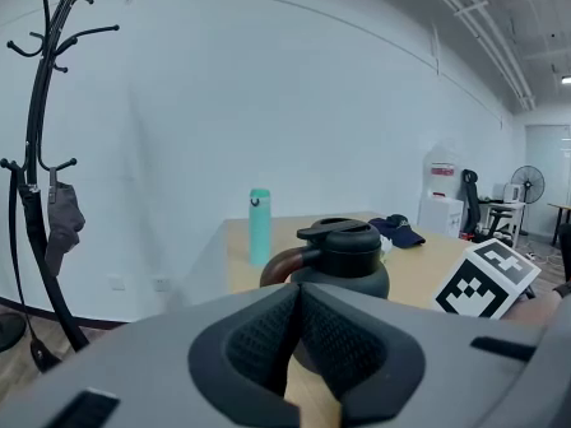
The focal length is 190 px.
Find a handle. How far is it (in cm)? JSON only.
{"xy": [295, 259], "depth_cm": 19.9}
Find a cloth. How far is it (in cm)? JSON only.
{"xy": [394, 227], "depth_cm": 80.4}
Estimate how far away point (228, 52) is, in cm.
94.8
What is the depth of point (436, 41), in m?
1.696
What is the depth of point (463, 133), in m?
2.044
